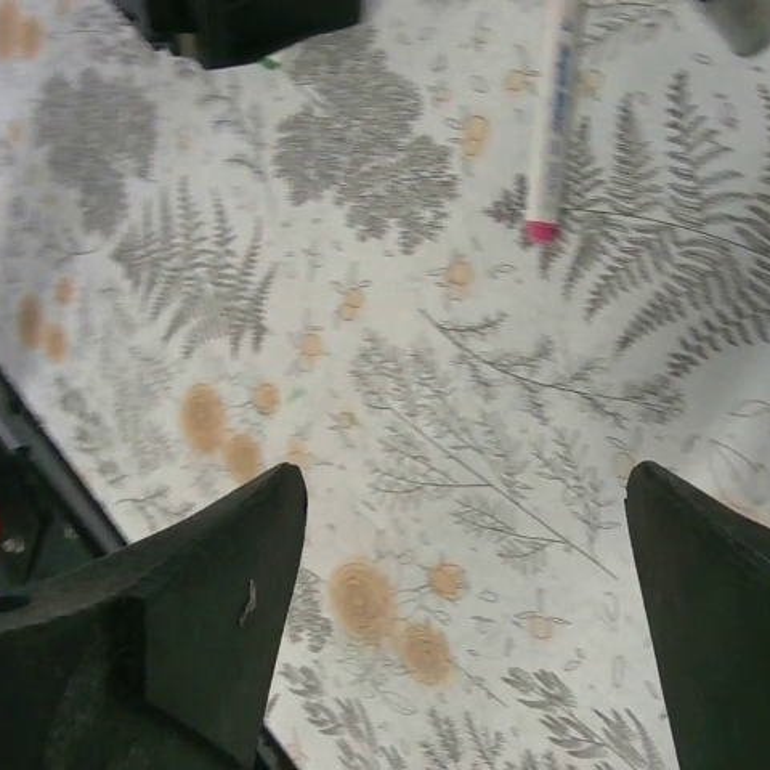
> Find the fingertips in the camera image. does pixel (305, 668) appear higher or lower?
lower
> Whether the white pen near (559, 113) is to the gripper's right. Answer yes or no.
yes
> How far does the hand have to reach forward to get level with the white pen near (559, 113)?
0.166 metres
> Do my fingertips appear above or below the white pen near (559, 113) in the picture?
below
